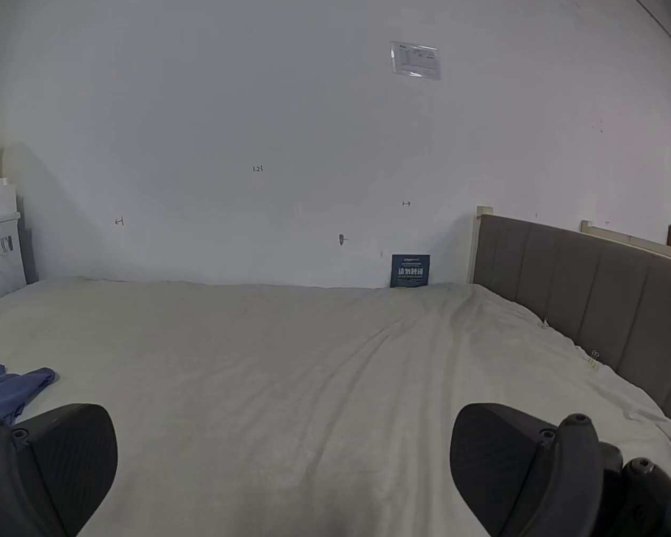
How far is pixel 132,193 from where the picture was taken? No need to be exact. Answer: 1.07 m
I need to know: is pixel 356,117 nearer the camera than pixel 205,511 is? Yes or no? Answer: no
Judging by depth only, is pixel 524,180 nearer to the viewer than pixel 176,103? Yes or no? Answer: no
